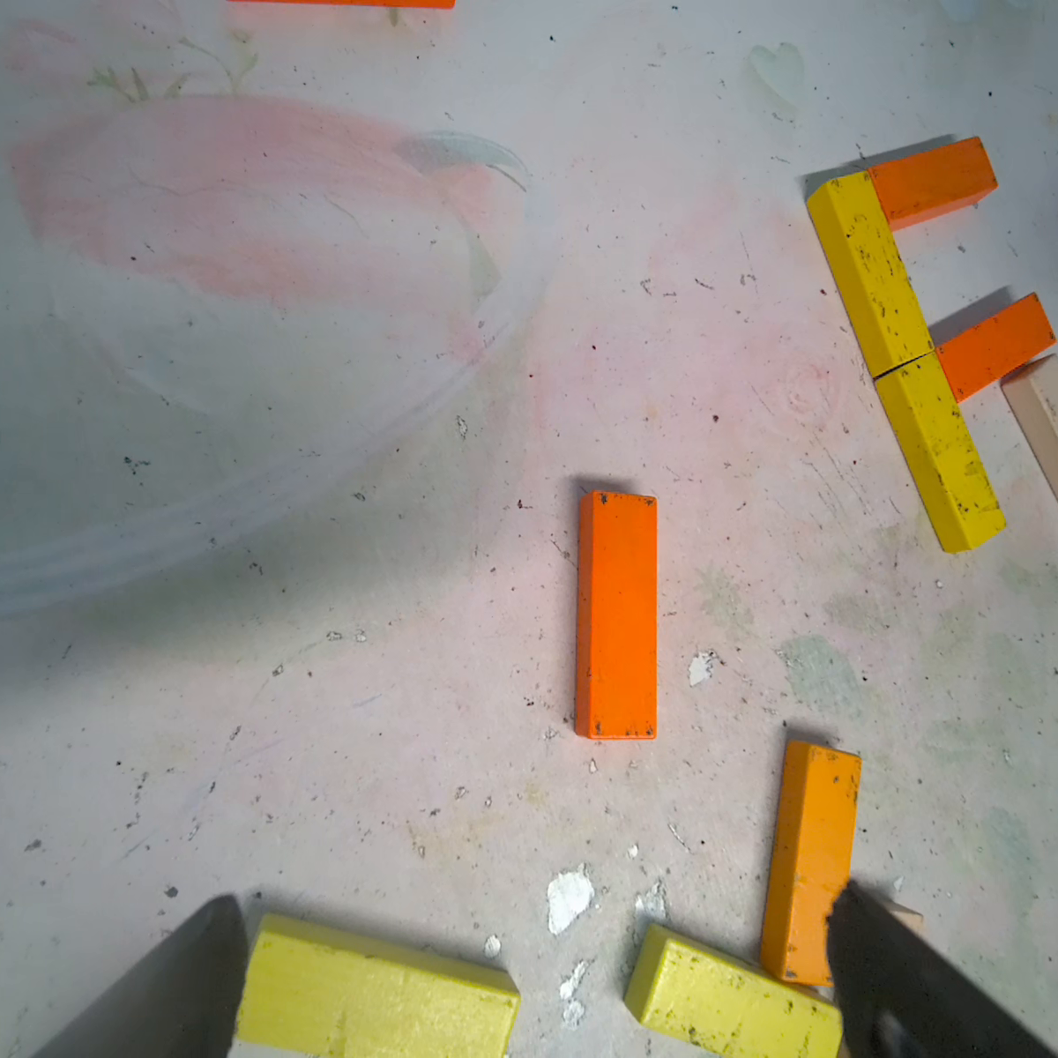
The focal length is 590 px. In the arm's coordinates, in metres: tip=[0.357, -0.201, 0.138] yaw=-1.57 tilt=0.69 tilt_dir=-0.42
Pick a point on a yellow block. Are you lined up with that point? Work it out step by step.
Yellow block: at (339, 994)
Going straight down, the gripper lands at: (425, 763)
Gap right in the image ≈ -0.026 m
Gap up in the image ≈ -0.062 m
Image right, in the arm's axes = (cos(yaw), sin(yaw)) = (cos(-1.57), sin(-1.57)) = (0.001, -1.000)
Image up, in the arm's axes = (-sin(yaw), cos(yaw)) = (1.000, 0.001)
Move = gap right · image right + gap up · image up = -0.026 · (0.001, -1.000) + (-0.062) · (1.000, 0.001) = (-0.062, 0.026) m
New position = tip + move = (0.357, -0.201) + (-0.062, 0.026) = (0.295, -0.175) m
Distance to move = √((-0.062)² + 0.026²) = 0.067 m
Lined up (within 0.02 m)? 0.067 ≥ 0.02, so no
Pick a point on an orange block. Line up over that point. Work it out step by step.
Orange block: at (616, 519)
Going straight down, the gripper lands at: (425, 763)
Gap right in the image ≈ 0.068 m
Gap up in the image ≈ 0.084 m
Image right, in the arm's axes = (cos(yaw), sin(yaw)) = (cos(-1.57), sin(-1.57)) = (0.001, -1.000)
Image up, in the arm's axes = (-sin(yaw), cos(yaw)) = (1.000, 0.001)
Move = gap right · image right + gap up · image up = 0.068 · (0.001, -1.000) + 0.084 · (1.000, 0.001) = (0.084, -0.068) m
New position = tip + move = (0.357, -0.201) + (0.084, -0.068) = (0.441, -0.269) m
Distance to move = √(0.084² + (-0.068)²) = 0.108 m
Already lined up (within 0.02 m)? 0.108 ≥ 0.02, so no
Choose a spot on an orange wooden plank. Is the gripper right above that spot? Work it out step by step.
Orange wooden plank: at (1009, 339)
Going straight down, the gripper lands at: (425, 763)
Gap right in the image ≈ 0.291 m
Gap up in the image ≈ 0.186 m
Image right, in the arm's axes = (cos(yaw), sin(yaw)) = (cos(-1.57), sin(-1.57)) = (0.001, -1.000)
Image up, in the arm's axes = (-sin(yaw), cos(yaw)) = (1.000, 0.001)
Move = gap right · image right + gap up · image up = 0.291 · (0.001, -1.000) + 0.186 · (1.000, 0.001) = (0.186, -0.291) m
New position = tip + move = (0.357, -0.201) + (0.186, -0.291) = (0.543, -0.492) m
Distance to move = √(0.186² + (-0.291)²) = 0.345 m
Lined up (within 0.02 m)? 0.345 ≥ 0.02, so no
